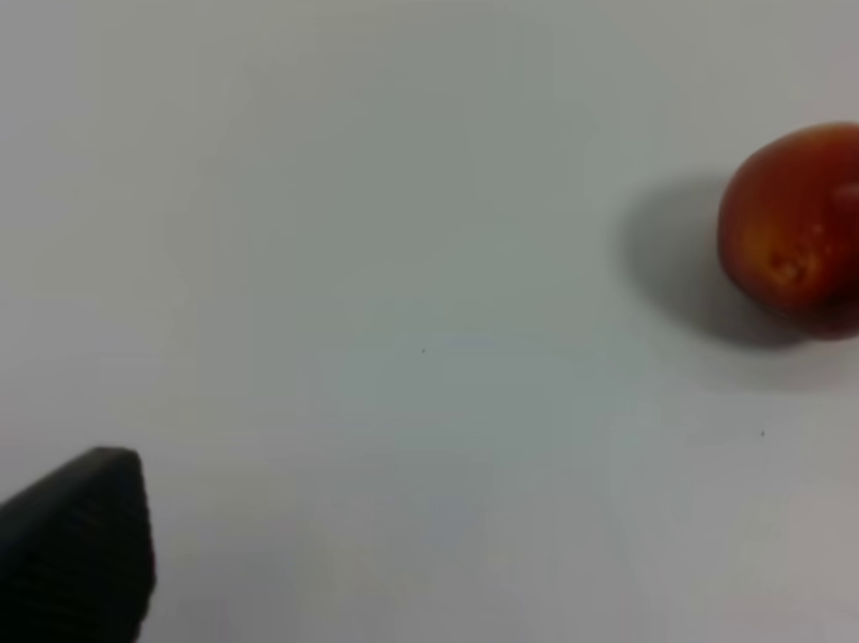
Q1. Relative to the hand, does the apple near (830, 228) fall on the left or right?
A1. Easy: right.

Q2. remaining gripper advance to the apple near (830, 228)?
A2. It's 187 mm.

